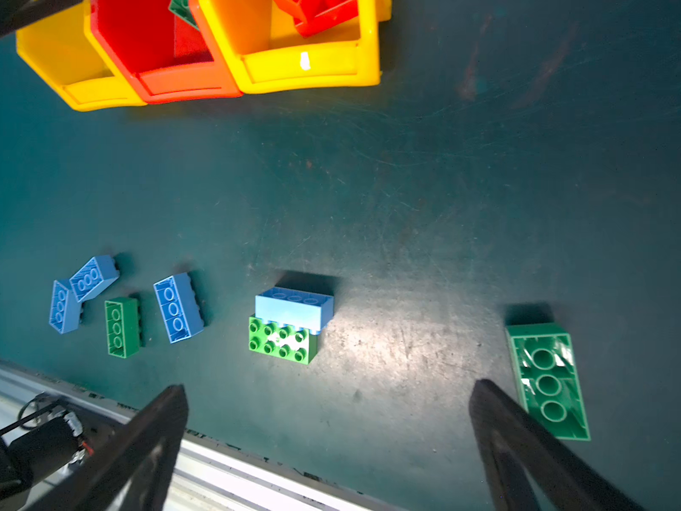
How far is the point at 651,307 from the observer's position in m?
0.198

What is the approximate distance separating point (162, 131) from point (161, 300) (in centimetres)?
17.6

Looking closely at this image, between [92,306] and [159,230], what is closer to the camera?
[159,230]

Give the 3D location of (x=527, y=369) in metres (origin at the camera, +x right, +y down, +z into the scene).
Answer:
(0.120, 0.069, 0.203)

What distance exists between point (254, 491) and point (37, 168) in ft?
1.655

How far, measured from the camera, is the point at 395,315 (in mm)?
247

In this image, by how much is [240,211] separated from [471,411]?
0.246m

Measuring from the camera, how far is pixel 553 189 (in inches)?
8.05

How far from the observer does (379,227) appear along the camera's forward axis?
24.2 centimetres

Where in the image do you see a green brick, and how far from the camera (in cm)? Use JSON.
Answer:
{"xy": [547, 381], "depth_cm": 20.0}

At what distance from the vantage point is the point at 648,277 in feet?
0.645

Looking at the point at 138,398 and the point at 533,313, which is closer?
the point at 533,313

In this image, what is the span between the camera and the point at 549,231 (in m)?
0.208

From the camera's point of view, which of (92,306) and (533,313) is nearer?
(533,313)

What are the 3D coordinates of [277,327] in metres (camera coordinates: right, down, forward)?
(-0.058, 0.060, 0.259)

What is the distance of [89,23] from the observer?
0.217 m

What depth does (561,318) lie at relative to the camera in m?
0.213

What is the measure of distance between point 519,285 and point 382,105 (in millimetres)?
162
